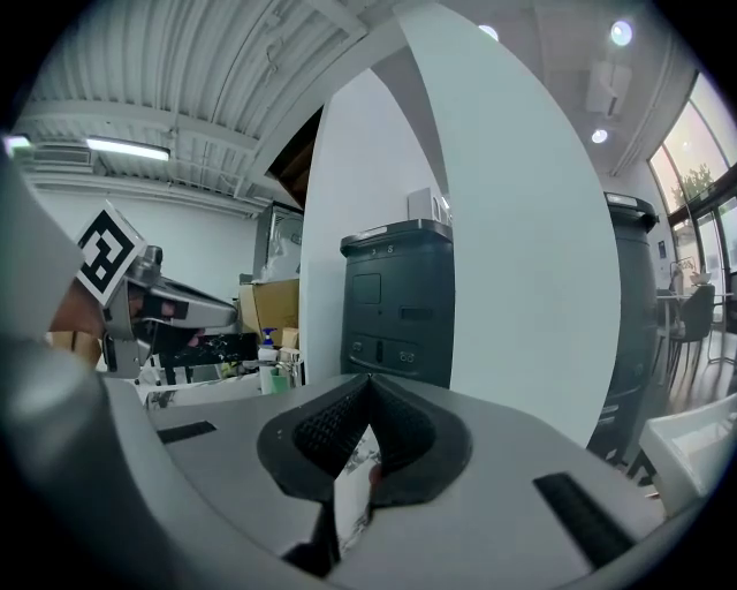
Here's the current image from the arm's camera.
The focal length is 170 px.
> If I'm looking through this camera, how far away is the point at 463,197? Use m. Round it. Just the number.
0.2
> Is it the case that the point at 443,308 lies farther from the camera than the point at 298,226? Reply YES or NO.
NO
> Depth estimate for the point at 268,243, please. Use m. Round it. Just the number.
1.6
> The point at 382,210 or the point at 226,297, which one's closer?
point at 382,210
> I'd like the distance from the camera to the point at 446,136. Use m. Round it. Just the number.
0.2
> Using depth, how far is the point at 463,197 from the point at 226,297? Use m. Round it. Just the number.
3.8
